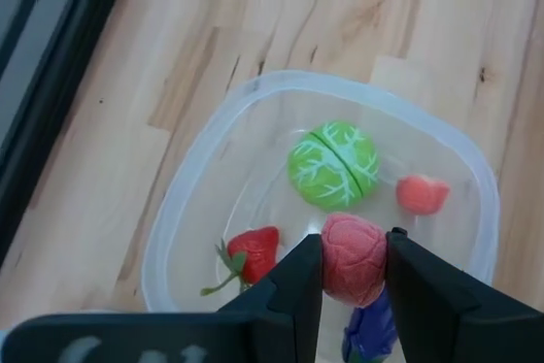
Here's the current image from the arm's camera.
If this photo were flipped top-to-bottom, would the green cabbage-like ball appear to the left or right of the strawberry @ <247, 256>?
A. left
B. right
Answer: B. right
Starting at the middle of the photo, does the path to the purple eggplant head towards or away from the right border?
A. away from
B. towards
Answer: B. towards
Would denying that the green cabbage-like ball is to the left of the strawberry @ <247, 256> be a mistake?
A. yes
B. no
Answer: B. no
